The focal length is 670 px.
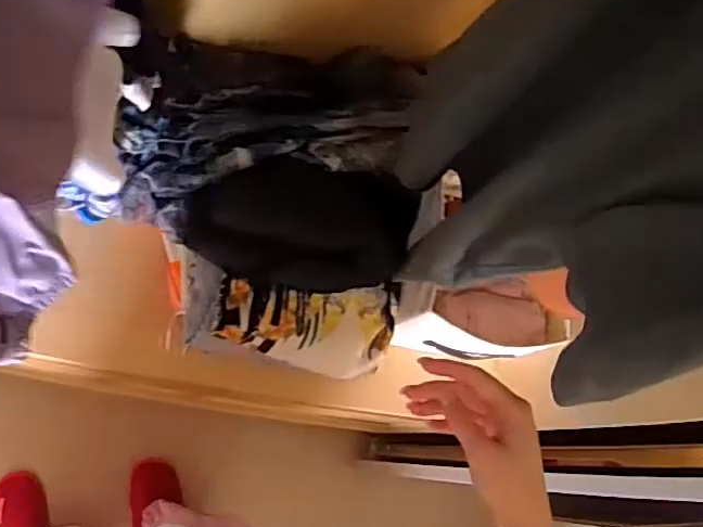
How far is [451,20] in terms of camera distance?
2.894ft

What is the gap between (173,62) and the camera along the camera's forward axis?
887 millimetres

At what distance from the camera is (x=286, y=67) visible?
3.214ft

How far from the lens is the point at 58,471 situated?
1288mm

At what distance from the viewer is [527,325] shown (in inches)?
36.79

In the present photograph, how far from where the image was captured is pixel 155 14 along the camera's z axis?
0.87 metres

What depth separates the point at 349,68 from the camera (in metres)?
0.98
